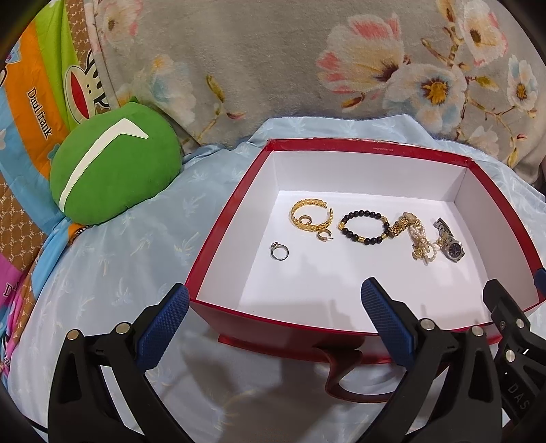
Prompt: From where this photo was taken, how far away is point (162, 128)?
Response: I'd estimate 16.4 in.

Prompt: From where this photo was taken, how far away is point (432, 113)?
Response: I'd estimate 12.6 in.

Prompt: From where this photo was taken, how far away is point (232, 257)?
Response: I'd estimate 7.5 in.

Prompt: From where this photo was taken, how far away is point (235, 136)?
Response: I'd estimate 18.5 in.

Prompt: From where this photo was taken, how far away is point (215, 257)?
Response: I'd estimate 6.3 in.

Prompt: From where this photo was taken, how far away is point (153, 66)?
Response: I'd estimate 12.5 in.

